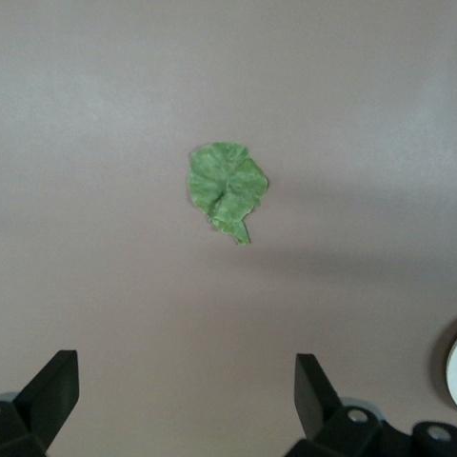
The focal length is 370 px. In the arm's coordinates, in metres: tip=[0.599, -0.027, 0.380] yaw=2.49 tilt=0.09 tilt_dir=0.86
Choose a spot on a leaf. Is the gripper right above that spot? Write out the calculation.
Leaf: pixel (228, 183)
Spot straight below the gripper: (205, 227)
Gap right in the image ≈ 0.034 m
Gap up in the image ≈ 0.065 m
Image right, in the arm's axes = (cos(yaw), sin(yaw)) = (cos(2.49), sin(2.49)) = (-0.795, 0.606)
Image up, in the arm's axes = (-sin(yaw), cos(yaw)) = (-0.606, -0.795)
Move = gap right * image right + gap up * image up = 0.034 * (-0.795, 0.606) + 0.065 * (-0.606, -0.795) = (-0.066, -0.031) m
Goal = tip + move = (0.599, -0.027) + (-0.066, -0.031) = (0.533, -0.058) m
Distance to move = sqrt((-0.066)^2 + (-0.031)^2) = 0.073 m
Lined up (within 0.02 m)? 0.073 >= 0.02, so no
